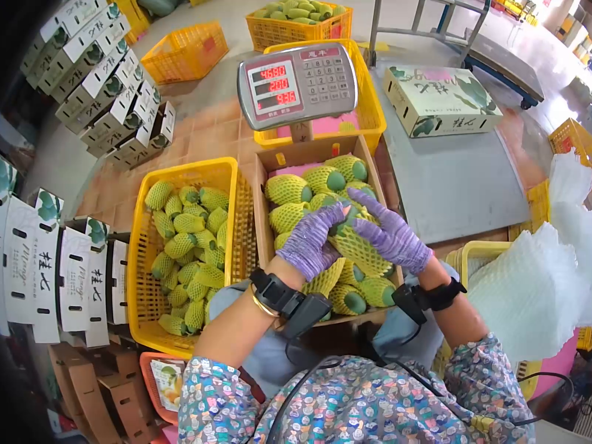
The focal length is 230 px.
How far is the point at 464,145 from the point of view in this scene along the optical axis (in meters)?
0.649

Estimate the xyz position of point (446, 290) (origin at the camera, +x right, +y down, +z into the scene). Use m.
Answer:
(0.200, 0.094, 0.247)

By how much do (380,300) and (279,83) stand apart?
0.490m

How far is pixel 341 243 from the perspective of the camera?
0.990ft

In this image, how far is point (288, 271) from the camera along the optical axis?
274 mm

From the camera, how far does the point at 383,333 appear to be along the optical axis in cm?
44.4

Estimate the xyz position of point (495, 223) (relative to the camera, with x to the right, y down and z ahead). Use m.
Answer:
(0.717, 0.006, 0.588)

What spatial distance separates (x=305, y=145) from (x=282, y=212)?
7.47 inches

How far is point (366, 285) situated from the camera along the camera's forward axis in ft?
1.430

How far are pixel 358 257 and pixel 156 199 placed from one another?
0.720 metres

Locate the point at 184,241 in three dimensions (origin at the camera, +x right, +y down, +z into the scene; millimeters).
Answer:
(-398, 68, 736)

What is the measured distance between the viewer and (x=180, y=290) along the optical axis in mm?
758

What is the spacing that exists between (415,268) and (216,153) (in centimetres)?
105.1

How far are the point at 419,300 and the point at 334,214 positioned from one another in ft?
0.589

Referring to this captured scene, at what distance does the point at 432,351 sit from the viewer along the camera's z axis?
0.353m

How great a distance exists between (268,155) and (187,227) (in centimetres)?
41.0

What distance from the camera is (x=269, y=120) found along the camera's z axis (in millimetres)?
433

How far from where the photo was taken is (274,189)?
534 millimetres
